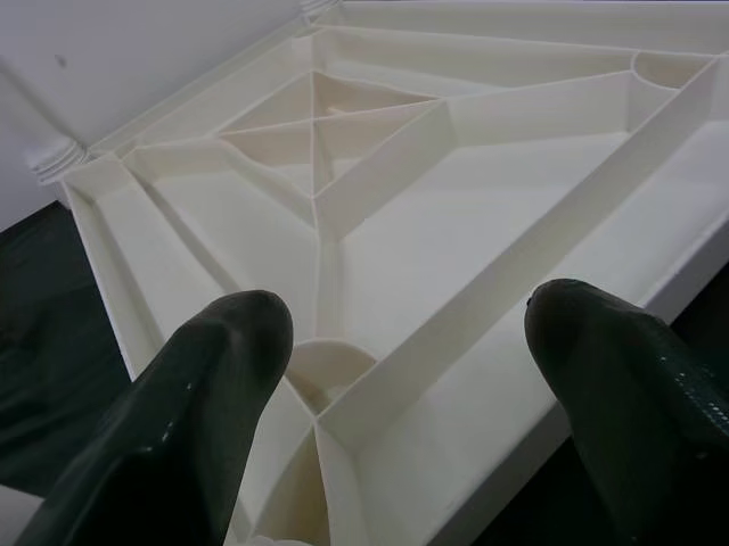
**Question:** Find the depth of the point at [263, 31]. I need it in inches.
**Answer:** Roughly 16.7 inches

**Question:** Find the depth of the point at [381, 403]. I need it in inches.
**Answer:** Roughly 5.0 inches

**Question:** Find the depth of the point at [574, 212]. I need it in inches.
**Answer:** Roughly 5.9 inches

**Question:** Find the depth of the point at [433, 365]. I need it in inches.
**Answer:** Roughly 5.3 inches

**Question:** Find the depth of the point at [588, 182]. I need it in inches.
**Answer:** Roughly 6.0 inches

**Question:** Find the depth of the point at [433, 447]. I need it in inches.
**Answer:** Roughly 4.7 inches

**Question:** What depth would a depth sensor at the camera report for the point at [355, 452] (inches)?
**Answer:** Roughly 4.9 inches

